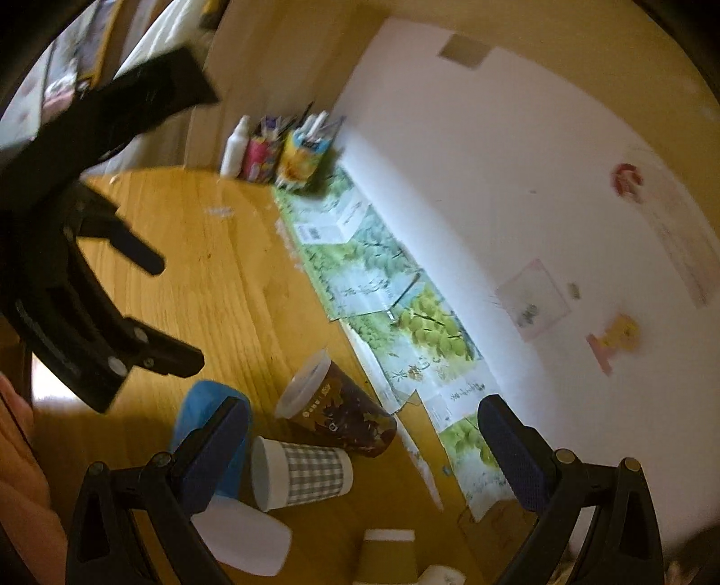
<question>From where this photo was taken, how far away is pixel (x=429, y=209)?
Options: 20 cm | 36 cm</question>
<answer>36 cm</answer>
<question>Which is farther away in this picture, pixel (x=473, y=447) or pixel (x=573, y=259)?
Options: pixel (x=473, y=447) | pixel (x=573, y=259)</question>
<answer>pixel (x=473, y=447)</answer>
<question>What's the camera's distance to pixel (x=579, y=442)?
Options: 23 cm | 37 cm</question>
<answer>23 cm</answer>
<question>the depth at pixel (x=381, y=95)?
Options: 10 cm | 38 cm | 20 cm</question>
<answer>38 cm</answer>
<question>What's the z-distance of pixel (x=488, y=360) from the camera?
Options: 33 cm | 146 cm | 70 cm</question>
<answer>33 cm</answer>
